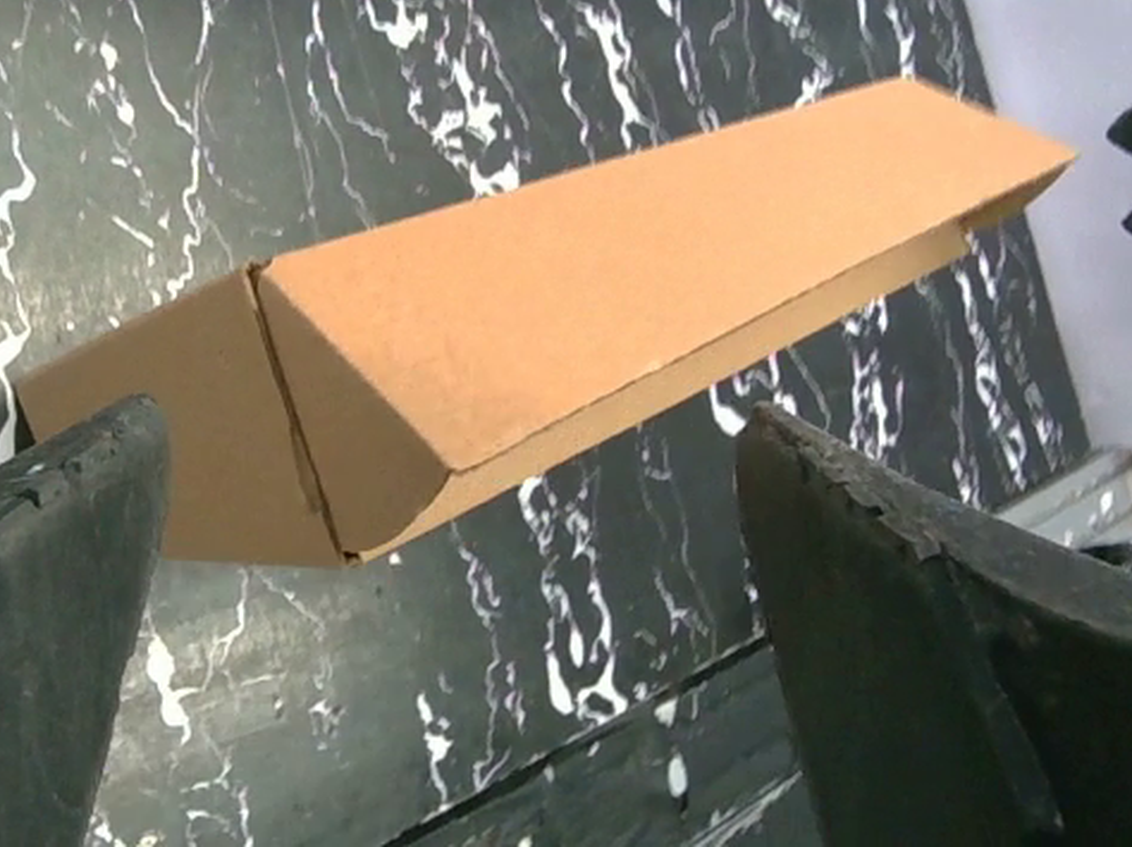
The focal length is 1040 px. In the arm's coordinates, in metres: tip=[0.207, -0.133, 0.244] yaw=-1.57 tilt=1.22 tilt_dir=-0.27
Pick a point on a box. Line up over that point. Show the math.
Box: at (388, 371)
Where the gripper would land: (27, 483)
Error right in the picture ≈ 0.013 m
Error up in the picture ≈ 0.012 m
Picture right, in the arm's axes = (cos(yaw), sin(yaw)) = (cos(-1.57), sin(-1.57)) = (0.001, -1.000)
Picture up, in the arm's axes = (-sin(yaw), cos(yaw)) = (1.000, 0.001)
Move = error right × picture right + error up × picture up = 0.013 × (0.001, -1.000) + 0.012 × (1.000, 0.001) = (0.012, -0.013) m
New position = tip + move = (0.207, -0.133) + (0.012, -0.013) = (0.219, -0.146) m
Distance to move = √(0.012² + (-0.013)²) = 0.018 m
Lined up before the move (within 0.02 m)? 0.018 < 0.02, so yes
